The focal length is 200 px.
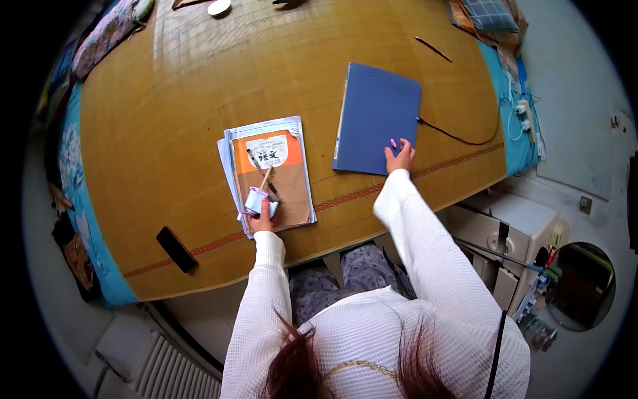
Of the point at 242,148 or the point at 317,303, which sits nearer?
the point at 317,303

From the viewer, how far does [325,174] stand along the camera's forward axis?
1.821 ft

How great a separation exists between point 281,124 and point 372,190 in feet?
1.024

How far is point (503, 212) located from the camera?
917mm

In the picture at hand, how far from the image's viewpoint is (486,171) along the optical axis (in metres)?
0.657

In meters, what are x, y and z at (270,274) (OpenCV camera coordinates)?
(-0.132, 0.147, 0.391)

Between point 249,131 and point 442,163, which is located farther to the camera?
point 442,163

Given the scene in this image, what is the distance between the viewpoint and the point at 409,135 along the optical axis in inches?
21.63

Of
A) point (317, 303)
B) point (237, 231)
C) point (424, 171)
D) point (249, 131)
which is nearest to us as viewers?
point (317, 303)

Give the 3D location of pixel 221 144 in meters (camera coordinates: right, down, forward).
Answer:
(-0.298, -0.157, 0.467)

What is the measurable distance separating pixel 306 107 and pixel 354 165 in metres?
0.203

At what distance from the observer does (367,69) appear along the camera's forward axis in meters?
0.478

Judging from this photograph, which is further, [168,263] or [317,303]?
[168,263]

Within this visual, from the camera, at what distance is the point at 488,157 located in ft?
2.109

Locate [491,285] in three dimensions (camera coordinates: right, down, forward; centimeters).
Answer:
(110.2, 57.1, 102.9)

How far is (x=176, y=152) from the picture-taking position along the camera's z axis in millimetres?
447

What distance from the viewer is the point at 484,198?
3.578ft

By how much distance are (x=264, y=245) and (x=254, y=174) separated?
19.7 cm

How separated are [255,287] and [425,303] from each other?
1.035 feet

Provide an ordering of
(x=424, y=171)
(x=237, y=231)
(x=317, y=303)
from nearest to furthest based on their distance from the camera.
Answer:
(x=317, y=303)
(x=237, y=231)
(x=424, y=171)

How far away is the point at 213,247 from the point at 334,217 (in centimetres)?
38.5

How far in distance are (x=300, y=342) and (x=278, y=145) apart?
44.9 cm

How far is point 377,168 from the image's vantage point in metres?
0.556
